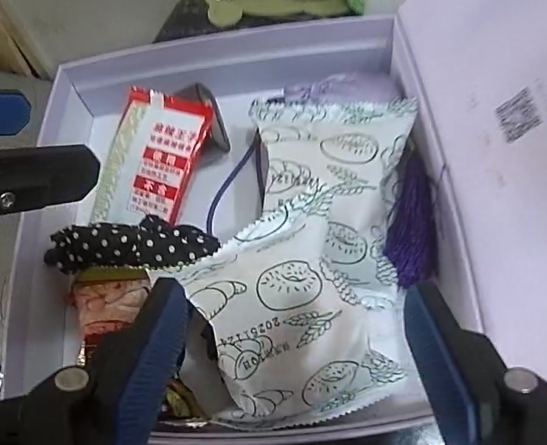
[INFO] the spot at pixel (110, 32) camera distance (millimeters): 628
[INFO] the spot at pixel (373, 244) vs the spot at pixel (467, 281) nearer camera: spot at pixel (467, 281)
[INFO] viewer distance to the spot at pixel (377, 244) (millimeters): 228
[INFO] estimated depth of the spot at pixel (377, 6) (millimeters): 288
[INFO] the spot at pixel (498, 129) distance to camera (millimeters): 190
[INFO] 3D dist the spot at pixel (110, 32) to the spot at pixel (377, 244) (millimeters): 580
